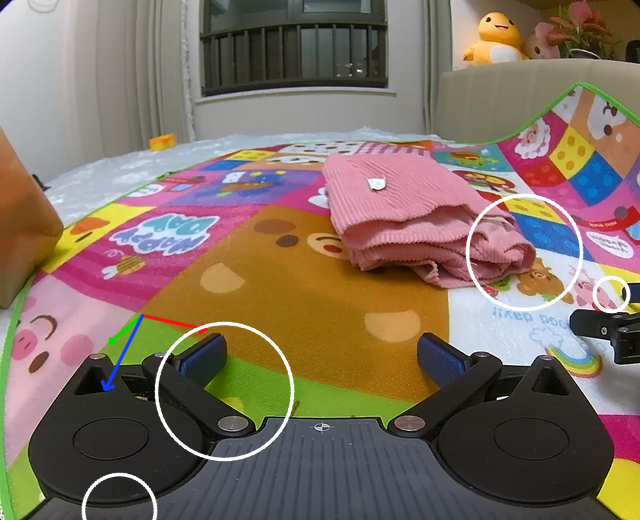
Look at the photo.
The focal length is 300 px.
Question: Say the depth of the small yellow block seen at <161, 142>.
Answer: 105.7 centimetres.

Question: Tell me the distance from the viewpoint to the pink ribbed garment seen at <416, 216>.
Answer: 20.7 centimetres.

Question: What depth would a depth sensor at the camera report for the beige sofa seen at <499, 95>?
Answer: 67.4 centimetres.

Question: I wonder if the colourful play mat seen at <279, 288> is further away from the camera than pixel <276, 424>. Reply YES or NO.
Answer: YES.

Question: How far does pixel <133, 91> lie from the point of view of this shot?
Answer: 165.3 centimetres.

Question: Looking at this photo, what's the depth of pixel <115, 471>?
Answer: 3.7 centimetres.

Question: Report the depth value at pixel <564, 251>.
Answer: 24.3 centimetres.

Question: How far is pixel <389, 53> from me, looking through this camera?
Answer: 167.3 centimetres.

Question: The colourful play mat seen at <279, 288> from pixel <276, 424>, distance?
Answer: 13.4 centimetres.

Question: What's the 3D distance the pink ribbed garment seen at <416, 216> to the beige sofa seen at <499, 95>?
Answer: 81.2 centimetres.

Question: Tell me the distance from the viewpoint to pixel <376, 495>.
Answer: 4.0 centimetres.

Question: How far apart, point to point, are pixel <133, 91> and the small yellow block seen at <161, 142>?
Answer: 127.0 centimetres.

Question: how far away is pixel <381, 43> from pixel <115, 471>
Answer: 240.8 centimetres.

